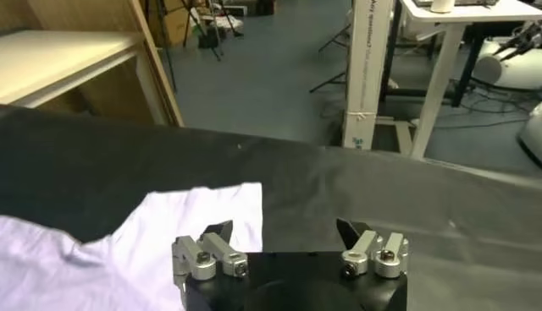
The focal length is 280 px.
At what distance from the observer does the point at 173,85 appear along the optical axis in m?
2.621

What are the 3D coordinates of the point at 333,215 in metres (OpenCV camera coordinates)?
(0.068, 0.062, 0.311)

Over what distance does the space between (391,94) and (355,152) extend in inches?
70.57

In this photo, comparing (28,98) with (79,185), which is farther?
(28,98)

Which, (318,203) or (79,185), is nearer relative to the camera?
(318,203)

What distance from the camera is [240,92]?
240.7 centimetres

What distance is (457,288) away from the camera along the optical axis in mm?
240

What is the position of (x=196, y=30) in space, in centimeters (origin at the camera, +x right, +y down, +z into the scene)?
(-106.8, -183.1, 392.9)

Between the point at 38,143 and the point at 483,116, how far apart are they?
88.98 inches

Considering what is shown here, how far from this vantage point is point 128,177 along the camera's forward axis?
389 mm

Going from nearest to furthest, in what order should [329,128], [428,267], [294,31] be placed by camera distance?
[428,267] → [329,128] → [294,31]

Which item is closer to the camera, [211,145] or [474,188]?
[474,188]

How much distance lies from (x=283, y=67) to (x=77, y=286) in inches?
107.32

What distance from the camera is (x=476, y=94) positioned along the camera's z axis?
2.030 meters

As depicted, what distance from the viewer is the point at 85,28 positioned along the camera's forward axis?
4.376 feet

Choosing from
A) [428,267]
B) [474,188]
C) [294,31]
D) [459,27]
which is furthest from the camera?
[294,31]

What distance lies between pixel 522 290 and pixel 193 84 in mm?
2689

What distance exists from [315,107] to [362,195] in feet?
6.047

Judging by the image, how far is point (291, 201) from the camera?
332 mm

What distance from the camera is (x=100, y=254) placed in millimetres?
283

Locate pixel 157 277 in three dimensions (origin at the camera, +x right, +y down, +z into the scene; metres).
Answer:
(-0.111, 0.114, 0.267)

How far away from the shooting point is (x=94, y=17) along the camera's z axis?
1.306 m

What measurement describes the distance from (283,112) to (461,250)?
1.869 m
